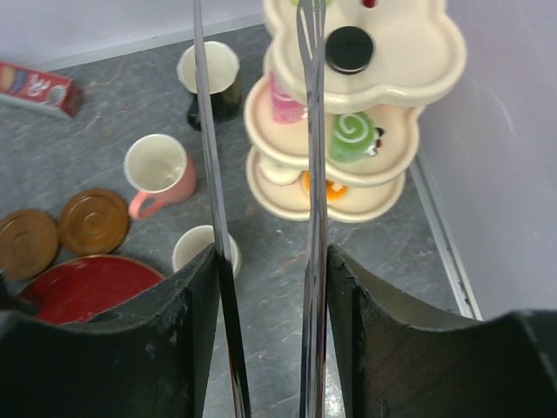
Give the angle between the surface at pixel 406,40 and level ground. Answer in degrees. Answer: Approx. 5 degrees
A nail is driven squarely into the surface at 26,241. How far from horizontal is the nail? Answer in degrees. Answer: Approx. 88 degrees
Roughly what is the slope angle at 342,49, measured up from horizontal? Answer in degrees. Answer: Approx. 1 degree
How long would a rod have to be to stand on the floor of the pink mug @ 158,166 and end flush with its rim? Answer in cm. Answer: Approx. 10 cm
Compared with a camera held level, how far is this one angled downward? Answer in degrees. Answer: Approx. 77 degrees
